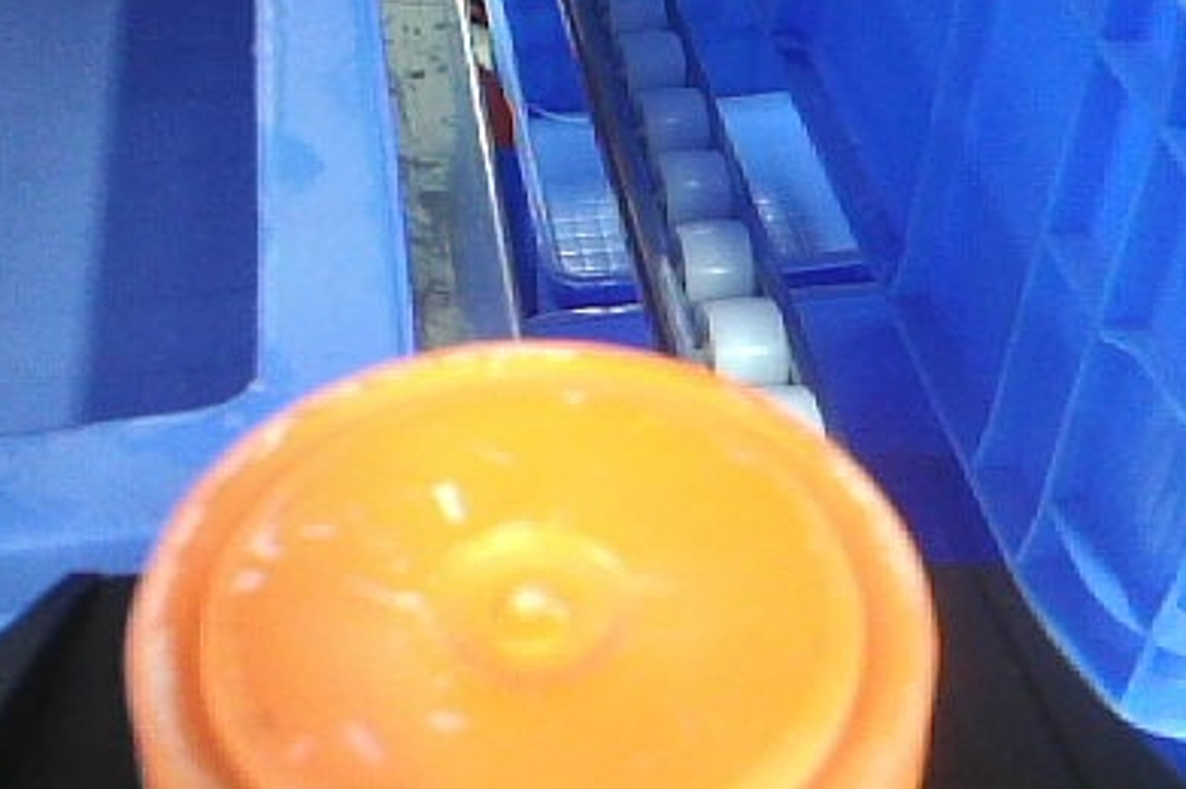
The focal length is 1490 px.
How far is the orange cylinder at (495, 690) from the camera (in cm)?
7.8
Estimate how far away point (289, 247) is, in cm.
20.2
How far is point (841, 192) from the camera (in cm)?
46.1
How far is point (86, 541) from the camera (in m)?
0.171
